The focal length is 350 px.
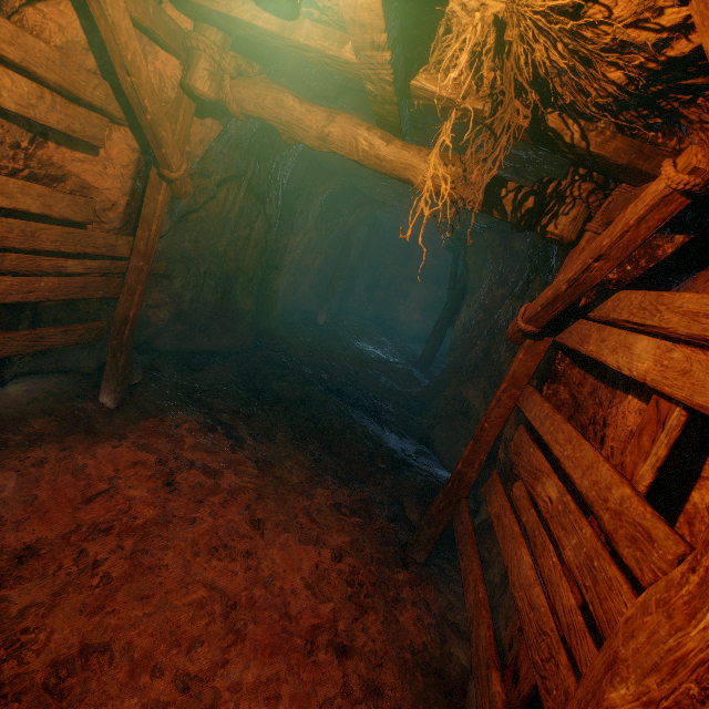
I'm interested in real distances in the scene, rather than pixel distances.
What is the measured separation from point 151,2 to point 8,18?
1.02 metres

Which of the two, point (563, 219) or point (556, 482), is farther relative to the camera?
point (563, 219)

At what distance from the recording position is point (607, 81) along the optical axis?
2.06 m

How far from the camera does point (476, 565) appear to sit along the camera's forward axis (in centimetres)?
280

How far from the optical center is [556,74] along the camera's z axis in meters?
2.37

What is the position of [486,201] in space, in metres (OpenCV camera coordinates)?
(1.23, -1.43, 3.29)

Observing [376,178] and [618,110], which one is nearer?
[618,110]

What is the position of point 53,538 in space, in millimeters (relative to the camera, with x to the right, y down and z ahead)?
(-2368, 1452, 2791)

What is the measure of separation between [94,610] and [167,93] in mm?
4424

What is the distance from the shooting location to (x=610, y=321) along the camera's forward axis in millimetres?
2508

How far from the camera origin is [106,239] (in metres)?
3.70

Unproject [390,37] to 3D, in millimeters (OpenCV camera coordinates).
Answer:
(211, -1862, 2080)

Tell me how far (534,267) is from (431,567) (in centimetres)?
463

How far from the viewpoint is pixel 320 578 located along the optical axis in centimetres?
326

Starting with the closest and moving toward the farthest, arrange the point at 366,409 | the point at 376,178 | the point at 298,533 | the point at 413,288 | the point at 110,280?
the point at 298,533 → the point at 110,280 → the point at 366,409 → the point at 376,178 → the point at 413,288

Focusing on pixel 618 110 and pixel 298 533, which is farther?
pixel 298 533

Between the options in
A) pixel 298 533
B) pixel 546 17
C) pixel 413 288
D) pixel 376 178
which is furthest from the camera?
pixel 413 288

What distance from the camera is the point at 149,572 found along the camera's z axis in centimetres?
276

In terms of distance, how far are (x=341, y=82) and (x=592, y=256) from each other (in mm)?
3581

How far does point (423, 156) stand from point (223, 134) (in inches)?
125

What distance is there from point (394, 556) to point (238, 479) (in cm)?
194

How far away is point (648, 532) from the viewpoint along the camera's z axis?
1.49 m

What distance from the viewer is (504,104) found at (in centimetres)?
229
